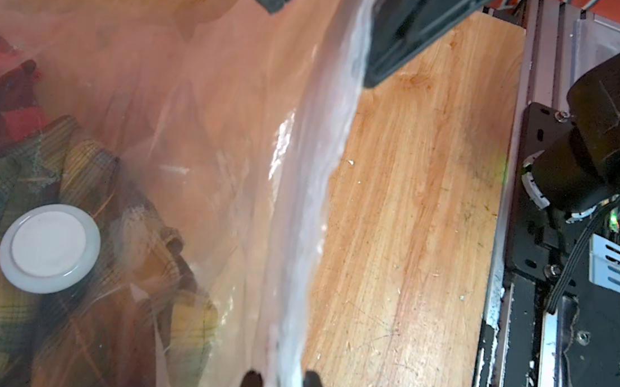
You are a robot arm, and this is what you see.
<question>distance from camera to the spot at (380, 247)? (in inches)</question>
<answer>Close to 13.5 inches.</answer>
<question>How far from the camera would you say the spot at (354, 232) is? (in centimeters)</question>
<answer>I'd estimate 34.4 centimeters.</answer>
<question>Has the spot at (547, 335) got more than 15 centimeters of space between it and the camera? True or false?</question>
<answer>True</answer>
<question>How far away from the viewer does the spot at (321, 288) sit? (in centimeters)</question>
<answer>That's 31.7 centimeters.</answer>
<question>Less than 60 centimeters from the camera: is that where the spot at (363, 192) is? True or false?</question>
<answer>True</answer>
